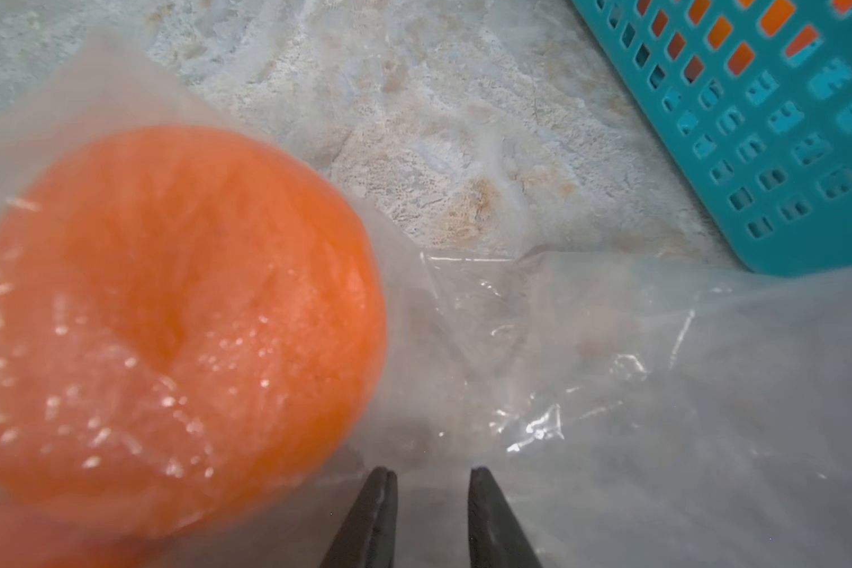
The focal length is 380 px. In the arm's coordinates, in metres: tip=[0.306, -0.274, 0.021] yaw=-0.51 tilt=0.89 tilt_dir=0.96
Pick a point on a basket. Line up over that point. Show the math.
Basket: at (789, 33)
Going straight down, the gripper lands at: (426, 477)
Offset right in the picture ≈ 0.089 m
Offset up in the picture ≈ 0.099 m
Picture right, in the arm's axes = (cos(yaw), sin(yaw)) = (cos(-0.51), sin(-0.51)) = (0.873, -0.488)
Picture up, in the arm's axes = (-sin(yaw), cos(yaw)) = (0.488, 0.873)
Move = offset right × picture right + offset up × picture up = 0.089 × (0.873, -0.488) + 0.099 × (0.488, 0.873) = (0.126, 0.043) m
New position = tip + move = (0.306, -0.274) + (0.126, 0.043) = (0.432, -0.231) m
Length of the move = √(0.126² + 0.043²) = 0.133 m
Lined up before moving (within 0.02 m)? 0.133 ≥ 0.02, so no
